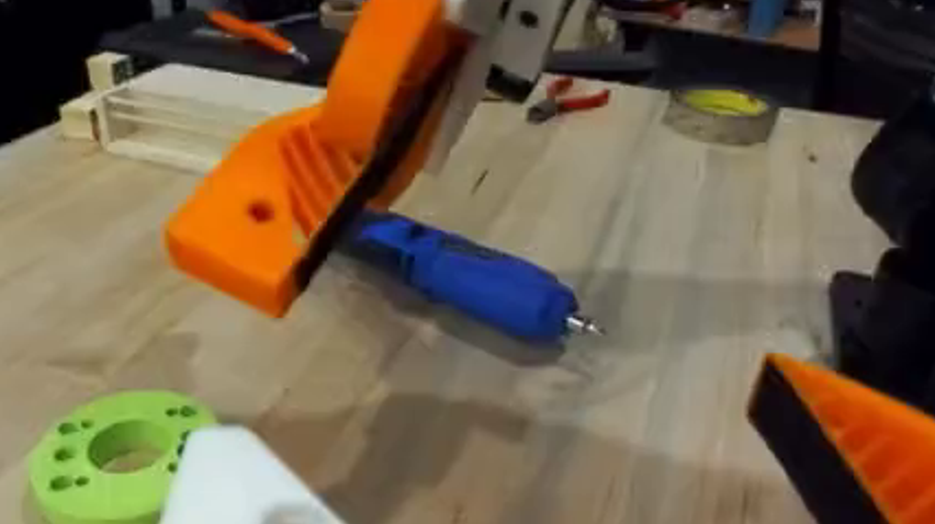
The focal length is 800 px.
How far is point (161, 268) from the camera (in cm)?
55.5
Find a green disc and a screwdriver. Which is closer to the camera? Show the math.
Green disc: at (102, 463), depth ≈ 38.6 cm
Screwdriver: at (468, 277), depth ≈ 48.6 cm
Compare the depths: 38.6 < 48.6
Closer to the camera: green disc
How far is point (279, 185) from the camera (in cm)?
20.4
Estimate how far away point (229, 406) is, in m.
0.43
